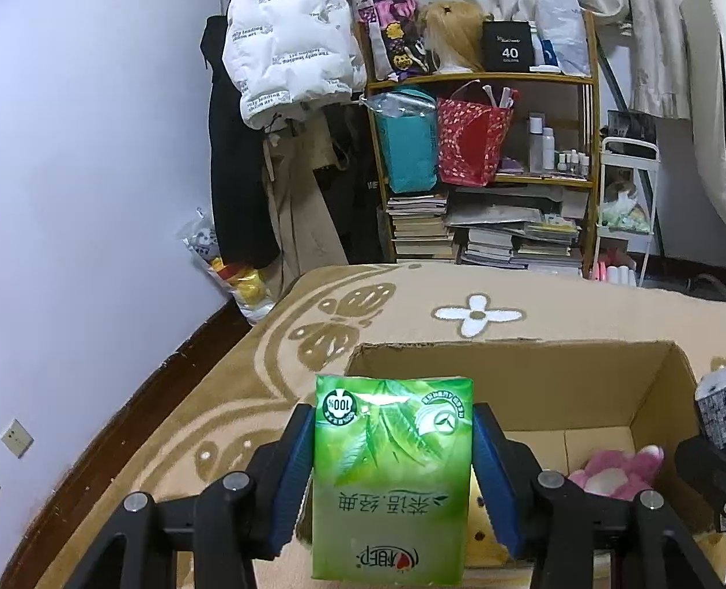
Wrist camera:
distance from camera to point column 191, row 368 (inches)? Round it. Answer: 46 inches
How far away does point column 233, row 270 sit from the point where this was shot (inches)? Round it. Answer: 45 inches
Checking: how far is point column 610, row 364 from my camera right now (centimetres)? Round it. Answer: 21 centimetres
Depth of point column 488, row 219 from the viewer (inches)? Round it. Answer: 42 inches
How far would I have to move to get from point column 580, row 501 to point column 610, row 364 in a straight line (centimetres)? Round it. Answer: 20 centimetres
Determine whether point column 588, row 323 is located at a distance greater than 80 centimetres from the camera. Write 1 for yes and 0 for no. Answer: 0
